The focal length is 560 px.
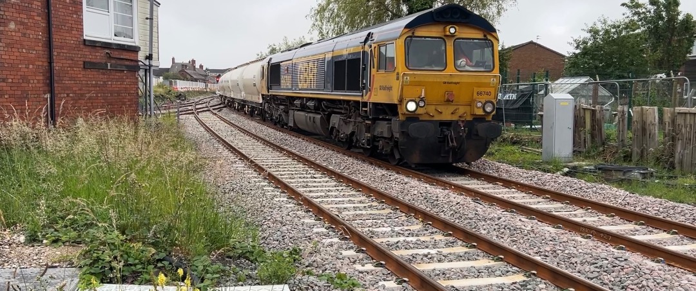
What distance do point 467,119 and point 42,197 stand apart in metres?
7.94

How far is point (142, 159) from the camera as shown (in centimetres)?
684

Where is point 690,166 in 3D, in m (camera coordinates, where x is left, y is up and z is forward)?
(-6.57, -0.40, 10.76)

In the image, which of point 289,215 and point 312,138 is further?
point 312,138

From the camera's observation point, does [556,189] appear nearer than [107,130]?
No

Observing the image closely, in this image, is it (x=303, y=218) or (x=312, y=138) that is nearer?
(x=303, y=218)

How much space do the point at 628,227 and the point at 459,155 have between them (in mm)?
4789

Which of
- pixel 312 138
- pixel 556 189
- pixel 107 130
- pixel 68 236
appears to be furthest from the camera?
pixel 312 138

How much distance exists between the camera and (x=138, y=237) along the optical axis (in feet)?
16.1

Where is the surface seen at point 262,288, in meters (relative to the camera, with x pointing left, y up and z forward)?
(0.65, -1.09, 4.26)

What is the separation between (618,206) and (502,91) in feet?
40.4

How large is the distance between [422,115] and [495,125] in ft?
5.09

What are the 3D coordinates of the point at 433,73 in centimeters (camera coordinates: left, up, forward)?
(-167, 141, 1095)

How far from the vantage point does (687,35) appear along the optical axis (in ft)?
121

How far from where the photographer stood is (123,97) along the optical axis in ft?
43.7

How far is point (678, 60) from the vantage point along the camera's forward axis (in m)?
36.5

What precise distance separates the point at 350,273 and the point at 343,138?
9.37 m

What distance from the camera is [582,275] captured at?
17.1 feet

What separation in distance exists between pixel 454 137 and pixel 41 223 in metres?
7.85

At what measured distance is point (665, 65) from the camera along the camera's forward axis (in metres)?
37.1

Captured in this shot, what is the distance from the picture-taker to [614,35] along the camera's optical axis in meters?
34.4

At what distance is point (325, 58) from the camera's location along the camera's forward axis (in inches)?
589

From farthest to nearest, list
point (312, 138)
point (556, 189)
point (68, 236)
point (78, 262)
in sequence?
point (312, 138)
point (556, 189)
point (68, 236)
point (78, 262)
